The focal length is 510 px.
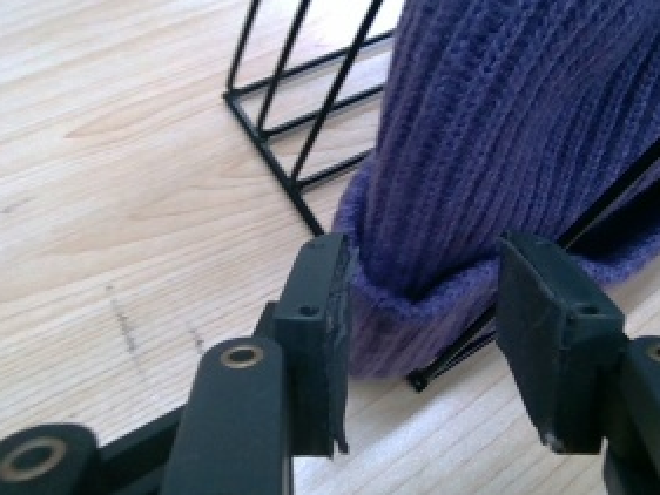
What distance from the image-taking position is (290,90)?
0.808ft

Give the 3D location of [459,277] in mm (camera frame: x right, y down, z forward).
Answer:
(33, 8, 129)

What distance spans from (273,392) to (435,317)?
0.246 feet

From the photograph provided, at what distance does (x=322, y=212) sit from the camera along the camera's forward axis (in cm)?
21.2

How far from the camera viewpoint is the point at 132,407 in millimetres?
176

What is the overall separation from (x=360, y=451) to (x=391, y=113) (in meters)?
0.112

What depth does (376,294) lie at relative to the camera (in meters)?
0.126

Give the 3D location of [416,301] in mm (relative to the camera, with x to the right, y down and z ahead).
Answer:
(22, 14, 128)

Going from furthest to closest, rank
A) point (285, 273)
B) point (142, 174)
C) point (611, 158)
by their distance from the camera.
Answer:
point (142, 174), point (285, 273), point (611, 158)

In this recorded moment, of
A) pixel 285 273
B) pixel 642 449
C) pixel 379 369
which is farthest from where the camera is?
pixel 285 273

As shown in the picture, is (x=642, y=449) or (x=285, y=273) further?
(x=285, y=273)

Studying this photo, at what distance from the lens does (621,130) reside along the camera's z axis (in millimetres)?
122

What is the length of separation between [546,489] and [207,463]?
0.478 ft

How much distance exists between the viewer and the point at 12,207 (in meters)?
0.215

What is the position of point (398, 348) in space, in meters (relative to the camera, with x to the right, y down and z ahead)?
(0.019, 0.028, 0.139)

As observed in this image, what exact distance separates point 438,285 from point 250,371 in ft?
0.239

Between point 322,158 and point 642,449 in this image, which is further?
point 322,158

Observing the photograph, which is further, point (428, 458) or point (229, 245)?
point (229, 245)

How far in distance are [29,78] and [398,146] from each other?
8.57 inches

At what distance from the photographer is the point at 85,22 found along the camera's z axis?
0.271 m

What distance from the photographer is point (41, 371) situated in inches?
7.20

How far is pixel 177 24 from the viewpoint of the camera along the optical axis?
0.885 ft

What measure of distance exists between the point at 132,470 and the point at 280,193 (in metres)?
0.161
